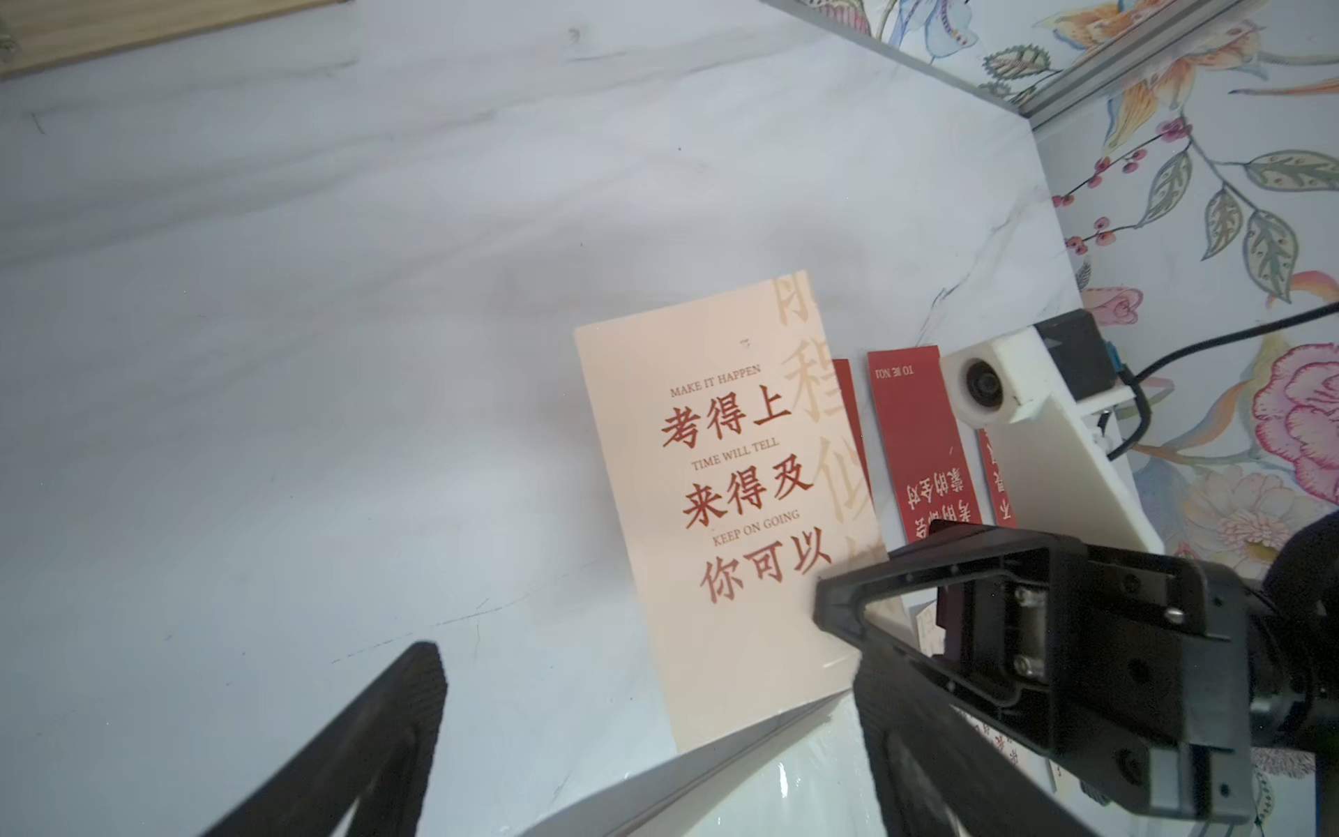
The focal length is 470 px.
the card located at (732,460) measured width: 9 centimeters.
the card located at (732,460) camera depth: 17 centimeters.
